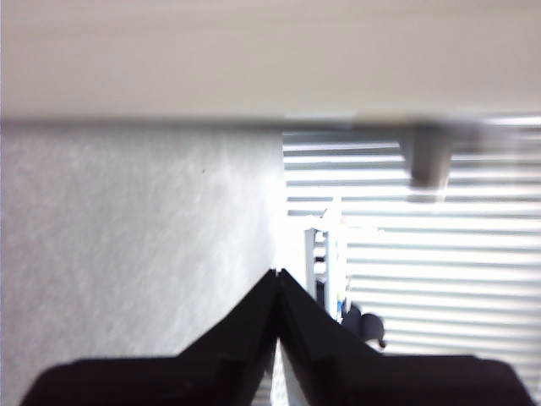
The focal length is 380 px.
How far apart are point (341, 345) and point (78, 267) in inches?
7.39

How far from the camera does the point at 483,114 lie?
14.8cm

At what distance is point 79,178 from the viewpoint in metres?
0.22

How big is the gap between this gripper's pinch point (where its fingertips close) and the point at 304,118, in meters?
0.08

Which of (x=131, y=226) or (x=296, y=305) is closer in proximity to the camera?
(x=296, y=305)

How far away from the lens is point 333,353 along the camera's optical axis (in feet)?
0.26

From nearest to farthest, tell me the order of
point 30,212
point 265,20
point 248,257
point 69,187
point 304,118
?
point 265,20 → point 304,118 → point 30,212 → point 69,187 → point 248,257

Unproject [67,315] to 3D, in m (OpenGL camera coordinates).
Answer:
(-0.116, -0.062, -0.213)

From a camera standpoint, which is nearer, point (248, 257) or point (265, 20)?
point (265, 20)

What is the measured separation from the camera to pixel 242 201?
0.50 metres

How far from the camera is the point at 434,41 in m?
0.13

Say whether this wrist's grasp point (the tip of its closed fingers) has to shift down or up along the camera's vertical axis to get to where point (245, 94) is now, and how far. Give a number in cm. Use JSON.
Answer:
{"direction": "up", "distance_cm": 7.6}

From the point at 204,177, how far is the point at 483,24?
0.29 meters

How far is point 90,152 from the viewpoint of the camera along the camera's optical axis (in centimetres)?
22.7

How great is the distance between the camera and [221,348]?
8.1 centimetres

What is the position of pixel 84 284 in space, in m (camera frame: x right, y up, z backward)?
(-0.112, -0.047, -0.225)

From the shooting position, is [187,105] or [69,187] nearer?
[187,105]

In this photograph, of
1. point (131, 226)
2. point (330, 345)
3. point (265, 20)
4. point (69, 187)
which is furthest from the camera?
point (131, 226)

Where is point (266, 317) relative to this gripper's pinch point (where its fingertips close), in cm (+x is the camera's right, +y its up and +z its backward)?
(-0.4, 0.1, 2.6)

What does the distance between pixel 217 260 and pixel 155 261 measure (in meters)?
0.13

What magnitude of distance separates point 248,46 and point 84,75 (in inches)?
3.02

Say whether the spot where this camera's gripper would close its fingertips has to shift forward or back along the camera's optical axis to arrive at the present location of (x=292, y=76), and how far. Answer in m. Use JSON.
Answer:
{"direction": "forward", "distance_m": 0.031}

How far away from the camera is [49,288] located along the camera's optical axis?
0.20 metres

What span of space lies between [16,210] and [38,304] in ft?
0.16

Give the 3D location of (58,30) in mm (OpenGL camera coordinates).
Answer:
(-88, 70, -155)

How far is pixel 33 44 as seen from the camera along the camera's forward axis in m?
0.16

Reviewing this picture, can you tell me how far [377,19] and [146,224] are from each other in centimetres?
21.6
